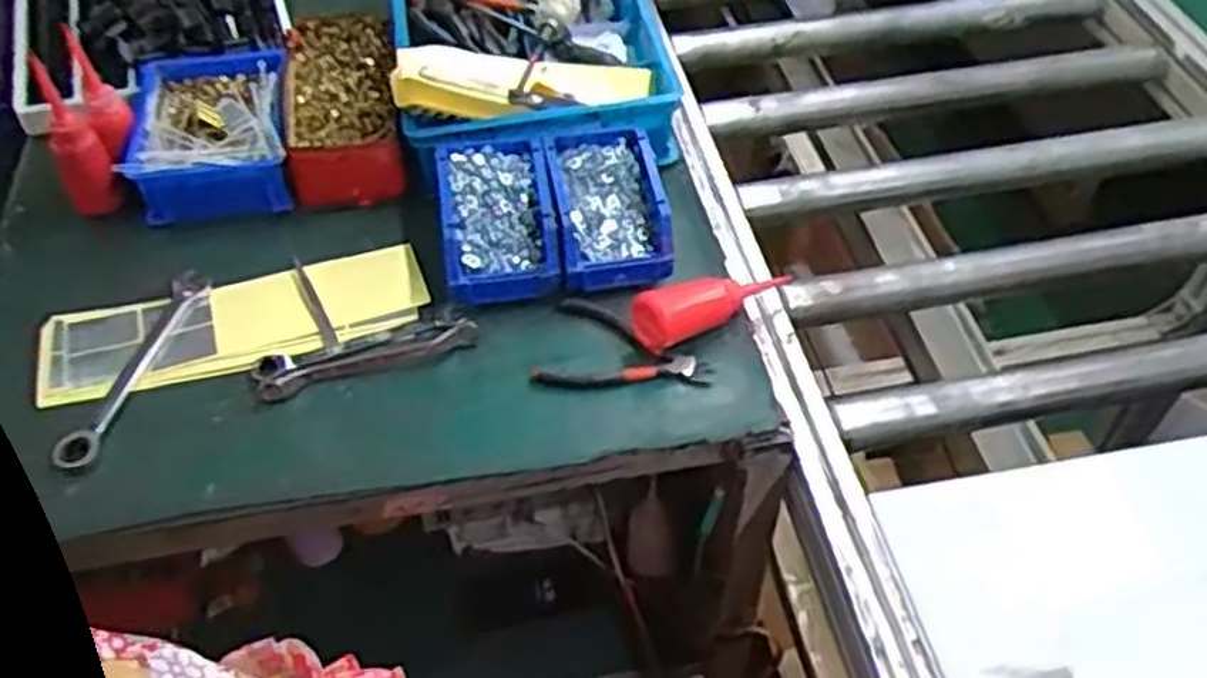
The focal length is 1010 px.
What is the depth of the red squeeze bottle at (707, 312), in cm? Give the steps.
Opposite edges: (641, 344), (791, 277)
True size across the view ≈ 14.8 cm
Apparent size = √((791 - 641)² + (344 - 277)²) = 164 px
Distance = focal length × true size / apparent size = 1010 × 14.8 / 164 = 91.1 cm
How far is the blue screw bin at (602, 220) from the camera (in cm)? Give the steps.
Opposite edges: (599, 128), (624, 289)
True size across the view ≈ 15.6 cm
Apparent size = √((624 - 599)² + (289 - 128)²) = 163 px
Distance = focal length × true size / apparent size = 1010 × 15.6 / 163 = 96.7 cm
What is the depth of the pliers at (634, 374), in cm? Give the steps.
Opposite edges: (529, 379), (709, 380)
True size across the view ≈ 15.8 cm
Apparent size = √((709 - 529)² + (380 - 379)²) = 180 px
Distance = focal length × true size / apparent size = 1010 × 15.8 / 180 = 88.7 cm
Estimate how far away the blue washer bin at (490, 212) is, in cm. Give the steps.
Opposite edges: (496, 139), (495, 304)
True size across the view ≈ 15.7 cm
Apparent size = √((496 - 495)² + (304 - 139)²) = 165 px
Distance = focal length × true size / apparent size = 1010 × 15.7 / 165 = 96.1 cm
